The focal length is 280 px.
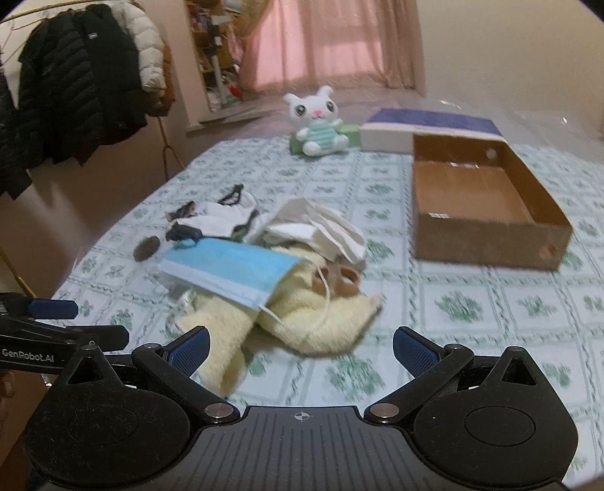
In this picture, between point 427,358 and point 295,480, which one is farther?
point 427,358

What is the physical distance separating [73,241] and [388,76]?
2.252 meters

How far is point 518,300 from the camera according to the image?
0.801 ft

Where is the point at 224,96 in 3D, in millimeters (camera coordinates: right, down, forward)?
(-515, -1100, 1606)

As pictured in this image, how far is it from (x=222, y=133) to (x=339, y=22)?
1245 mm

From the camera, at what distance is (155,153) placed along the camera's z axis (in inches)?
57.72

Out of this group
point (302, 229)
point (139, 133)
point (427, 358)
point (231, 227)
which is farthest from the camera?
point (139, 133)

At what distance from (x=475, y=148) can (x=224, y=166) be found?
614mm

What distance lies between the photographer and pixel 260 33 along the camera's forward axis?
1.698 m

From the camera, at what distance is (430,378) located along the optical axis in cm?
7.4

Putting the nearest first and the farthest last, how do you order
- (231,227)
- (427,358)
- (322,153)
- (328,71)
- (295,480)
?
1. (295,480)
2. (427,358)
3. (231,227)
4. (322,153)
5. (328,71)

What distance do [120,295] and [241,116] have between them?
1.457 meters

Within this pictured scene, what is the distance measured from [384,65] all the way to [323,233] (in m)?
1.985

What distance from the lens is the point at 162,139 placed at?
1487 mm

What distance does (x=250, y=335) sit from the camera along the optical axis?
0.282 metres

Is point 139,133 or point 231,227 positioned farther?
point 139,133

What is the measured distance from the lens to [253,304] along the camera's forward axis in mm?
234

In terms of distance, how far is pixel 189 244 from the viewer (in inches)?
13.01

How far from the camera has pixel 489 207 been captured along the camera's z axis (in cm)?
38.5

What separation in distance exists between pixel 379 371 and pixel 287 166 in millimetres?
515

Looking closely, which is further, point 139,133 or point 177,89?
point 177,89

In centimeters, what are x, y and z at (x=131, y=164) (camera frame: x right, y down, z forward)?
(-96.2, -54.5, 131.9)

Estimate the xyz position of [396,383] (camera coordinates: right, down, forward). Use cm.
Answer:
(8.1, 10.4, 21.6)
